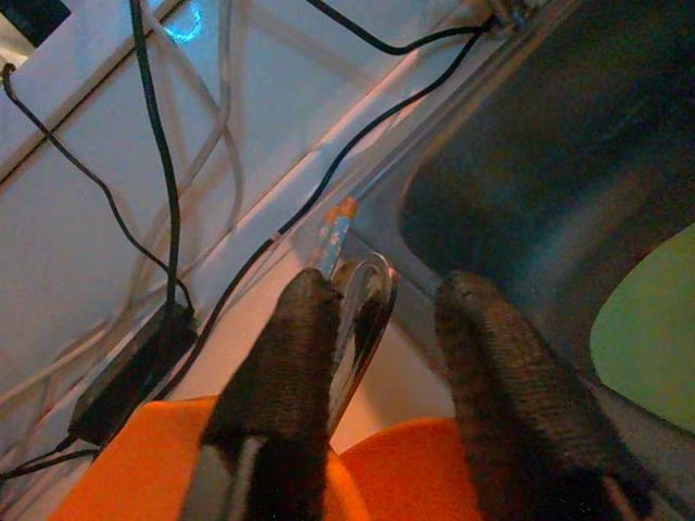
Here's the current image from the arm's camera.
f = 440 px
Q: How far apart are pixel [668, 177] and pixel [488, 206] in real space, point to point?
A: 15.6 centimetres
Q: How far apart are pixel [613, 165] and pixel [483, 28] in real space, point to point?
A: 17.3 centimetres
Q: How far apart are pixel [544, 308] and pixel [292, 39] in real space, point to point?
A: 31.3 centimetres
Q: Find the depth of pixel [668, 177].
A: 37.2 centimetres
